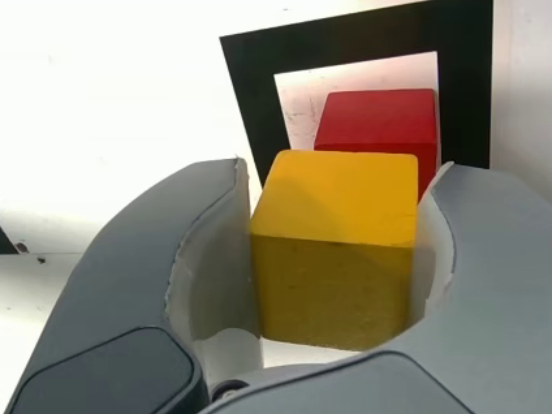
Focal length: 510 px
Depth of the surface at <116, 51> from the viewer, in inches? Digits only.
8.3

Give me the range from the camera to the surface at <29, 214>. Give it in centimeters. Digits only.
28.4

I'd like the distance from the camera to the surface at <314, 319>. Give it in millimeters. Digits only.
120

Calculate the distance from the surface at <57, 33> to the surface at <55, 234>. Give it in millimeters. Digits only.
126

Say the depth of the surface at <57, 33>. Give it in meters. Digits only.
0.210

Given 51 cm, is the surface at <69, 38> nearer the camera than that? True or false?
true

